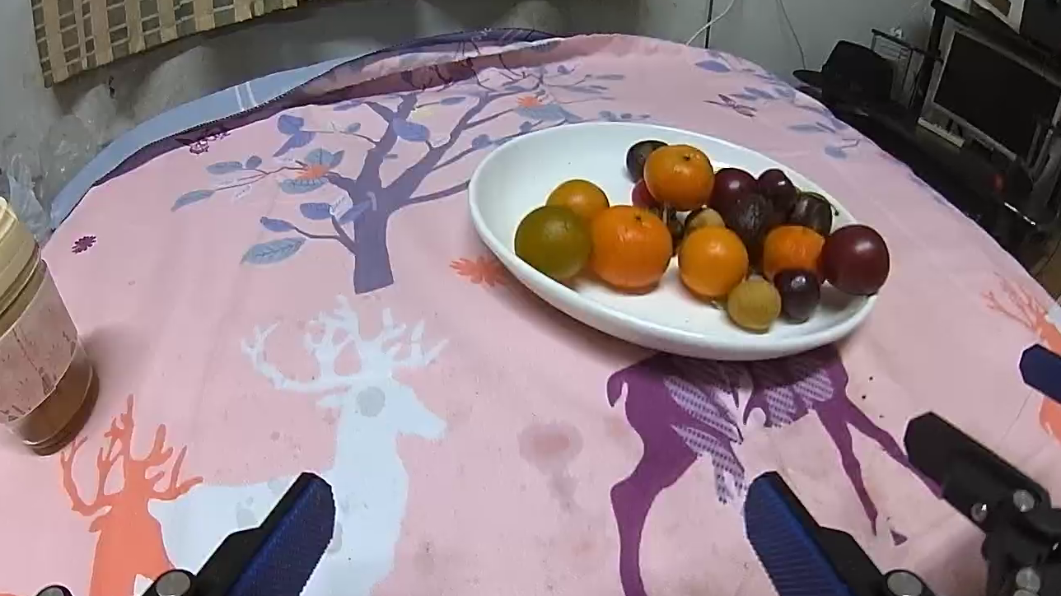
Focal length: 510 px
I want to know how far the dark brown round fruit located at (854, 258) is from the camera. (Unit: centimeters)
=> 22.1 centimeters
Who's closer to the camera, the tangerine located at (629, 240) or the white plate?
=> The tangerine
Can the hand, opened 6 centimeters, get around the tangerine located at (629, 240)?
=> Yep
Next, the distance between the tangerine located at (629, 240) and the white plate located at (515, 181). (Unit: centimeters)
=> 11.2 centimeters
